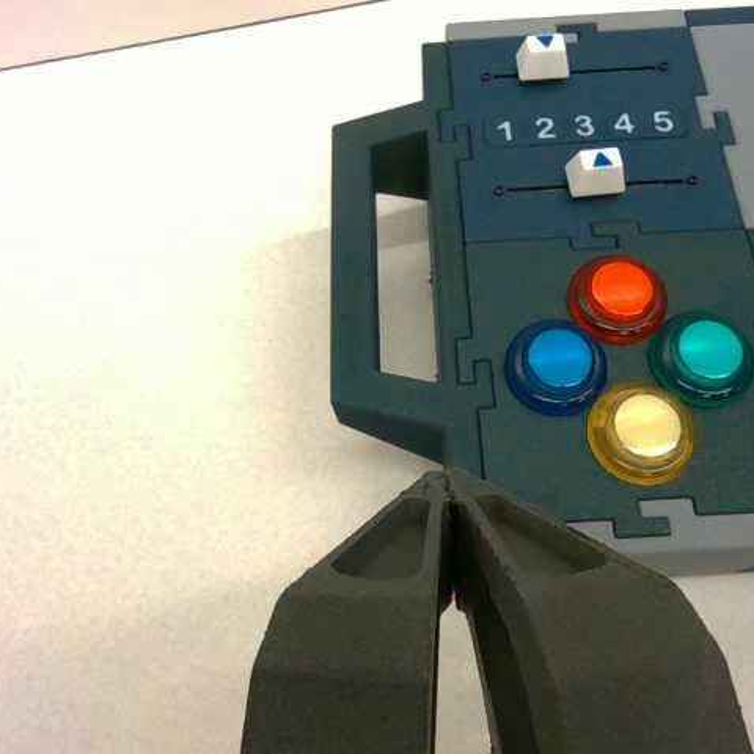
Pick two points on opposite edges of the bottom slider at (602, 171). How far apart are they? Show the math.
True span ≈ 2.0 cm
Edges: (566, 175), (624, 169)
Apparent span = sqrt((624 - 566)^2 + (175 - 169)^2) = 58 px
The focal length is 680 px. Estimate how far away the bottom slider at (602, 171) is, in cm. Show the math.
Distance = focal length * true span / apparent span = 680 * 2.0 / 58 = 23.4 cm
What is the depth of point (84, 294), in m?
0.340
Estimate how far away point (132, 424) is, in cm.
31.2
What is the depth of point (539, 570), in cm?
9.0
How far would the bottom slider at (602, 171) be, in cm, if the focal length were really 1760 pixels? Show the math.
Distance = focal length * true span / apparent span = 1760 * 2.0 / 58 = 60.7 cm
